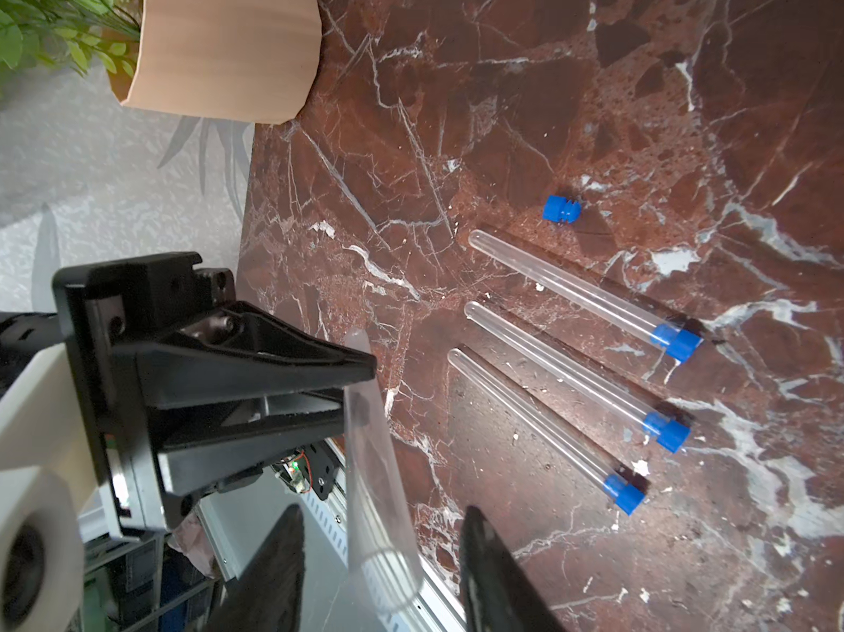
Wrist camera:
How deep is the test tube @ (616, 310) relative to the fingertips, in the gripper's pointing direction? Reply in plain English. The fingertips would come level with the test tube @ (616, 310) after a forward move of 14.3 centimeters.
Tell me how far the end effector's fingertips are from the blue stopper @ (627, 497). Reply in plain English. Measured at the fingertips, my distance to the blue stopper @ (627, 497) is 21.4 centimeters.
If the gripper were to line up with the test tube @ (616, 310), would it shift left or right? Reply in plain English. To reach the test tube @ (616, 310), the hand has to go right.
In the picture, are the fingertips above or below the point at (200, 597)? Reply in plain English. In the picture, the fingertips are above the point at (200, 597).
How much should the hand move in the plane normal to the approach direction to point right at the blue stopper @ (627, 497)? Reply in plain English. In the end effector's frame, pointing the fingers straight at the blue stopper @ (627, 497) calls for a shift of 15.7 centimeters to the right and 11.1 centimeters down.
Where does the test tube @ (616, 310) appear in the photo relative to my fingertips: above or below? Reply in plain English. The test tube @ (616, 310) appears above the fingertips in the photo.
